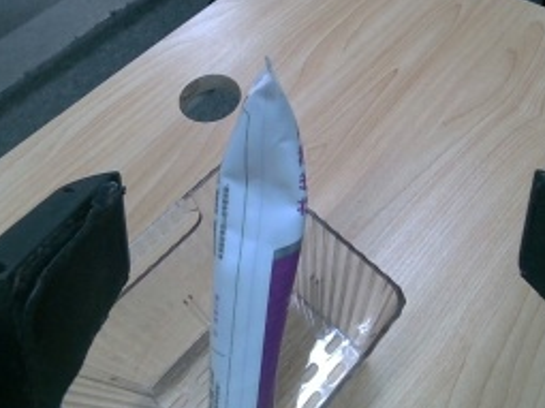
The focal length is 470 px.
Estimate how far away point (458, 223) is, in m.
0.292
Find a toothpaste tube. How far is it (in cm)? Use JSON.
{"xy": [261, 193], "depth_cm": 17.4}
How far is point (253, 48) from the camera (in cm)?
39.4
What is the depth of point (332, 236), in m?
0.179
